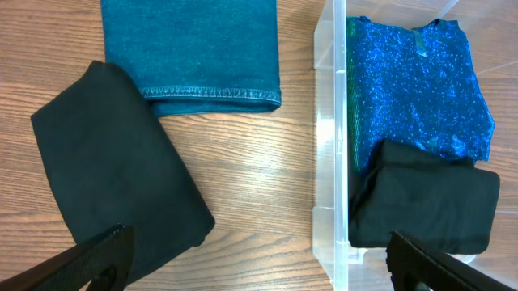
- From the camera's view, is my hand to the left of the black cloth at pixel [121, 182]?
A) No
B) Yes
- A) No
- Which sideways direction should the gripper take to line up with the sparkly fabric at pixel [418, 106]?
A) right
B) left
- A) right
- Which direction in the image, down or up, should the sparkly fabric at pixel [418, 106] be moved toward the black cloth at pixel [121, 182]?
A) down
B) up
- A) down
- Would the fingertips end up beyond the black cloth at pixel [121, 182] if the gripper moved forward exactly 10 cm?
A) Yes
B) No
- B) No
